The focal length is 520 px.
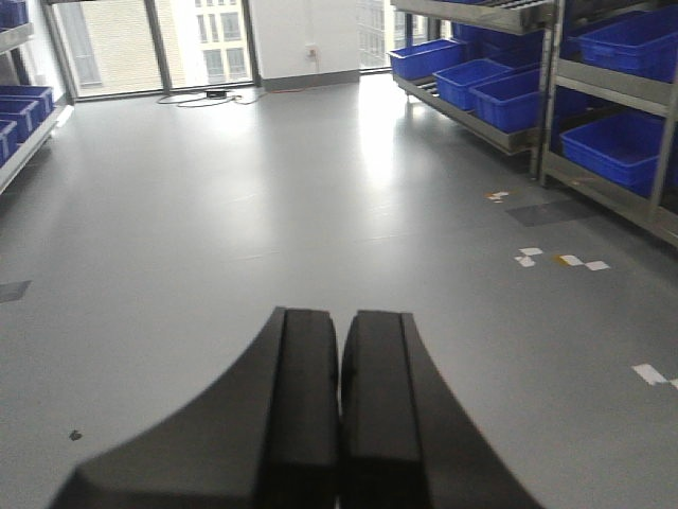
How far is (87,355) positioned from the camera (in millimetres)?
1493

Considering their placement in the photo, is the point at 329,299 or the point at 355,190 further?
the point at 355,190

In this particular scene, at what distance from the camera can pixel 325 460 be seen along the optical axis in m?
0.079

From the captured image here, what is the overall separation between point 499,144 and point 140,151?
7.175 feet

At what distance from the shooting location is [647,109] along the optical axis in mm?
1817

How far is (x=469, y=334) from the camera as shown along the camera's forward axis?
4.964 feet

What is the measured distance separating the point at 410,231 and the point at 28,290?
1440mm

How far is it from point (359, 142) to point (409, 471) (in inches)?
126.82

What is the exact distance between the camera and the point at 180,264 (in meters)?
1.977

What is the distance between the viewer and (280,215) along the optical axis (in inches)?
92.37

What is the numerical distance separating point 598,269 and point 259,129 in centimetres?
245.7

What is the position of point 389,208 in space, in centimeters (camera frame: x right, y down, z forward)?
(26.2, -9.7, 235.3)

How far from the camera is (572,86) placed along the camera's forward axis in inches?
85.16

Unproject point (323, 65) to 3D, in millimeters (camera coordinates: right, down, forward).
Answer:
(-70, -1489, 4740)

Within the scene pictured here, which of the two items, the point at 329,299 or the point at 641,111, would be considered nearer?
the point at 329,299

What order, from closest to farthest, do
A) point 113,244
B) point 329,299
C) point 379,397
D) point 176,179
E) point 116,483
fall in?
point 116,483 < point 379,397 < point 329,299 < point 113,244 < point 176,179

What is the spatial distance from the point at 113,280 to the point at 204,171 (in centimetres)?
116.3

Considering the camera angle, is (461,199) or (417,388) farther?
(461,199)

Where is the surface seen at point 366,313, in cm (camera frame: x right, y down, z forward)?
(0.8, 1.9, 11.7)

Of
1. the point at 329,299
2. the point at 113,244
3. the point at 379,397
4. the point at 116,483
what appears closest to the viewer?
the point at 116,483

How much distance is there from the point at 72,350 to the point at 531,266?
150.0 cm

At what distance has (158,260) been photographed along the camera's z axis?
2.024 m

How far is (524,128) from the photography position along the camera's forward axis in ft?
8.183
